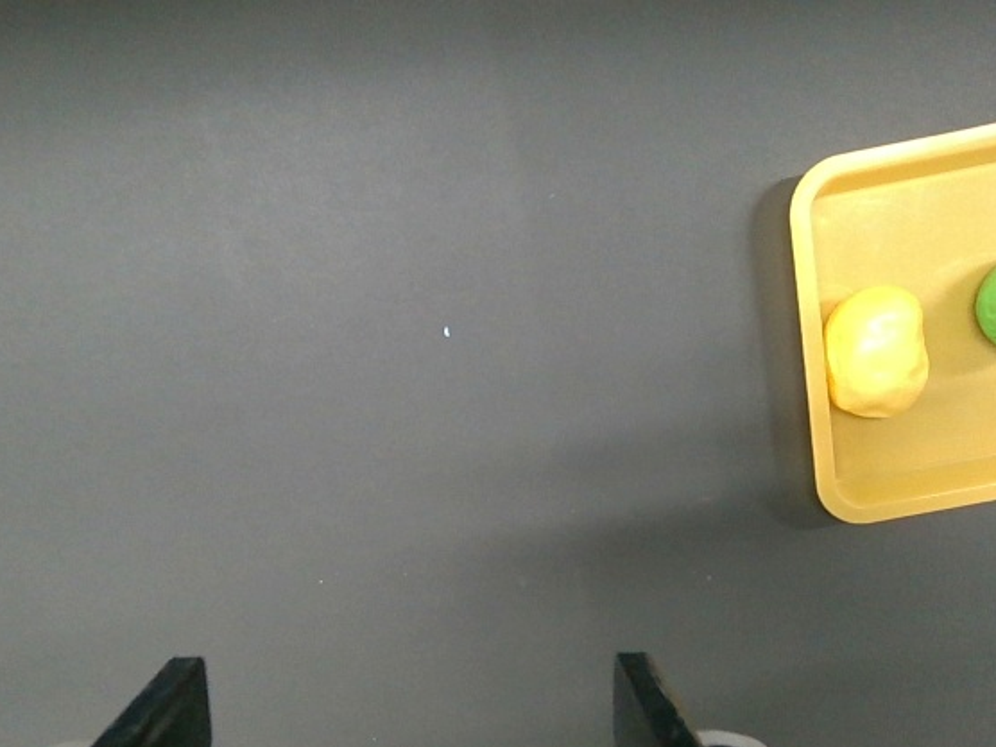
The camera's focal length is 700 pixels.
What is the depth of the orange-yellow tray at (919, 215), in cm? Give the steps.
Actual size: about 26.4 cm
Edges: (904, 142), (939, 510)
Apparent size = sqrt((939 - 904)^2 + (510 - 142)^2) = 370 px
Depth = focal length * actual size / apparent size = 700 * 26.4 / 370 = 49.9 cm
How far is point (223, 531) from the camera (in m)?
0.544
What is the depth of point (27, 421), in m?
0.529
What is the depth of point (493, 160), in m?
0.495
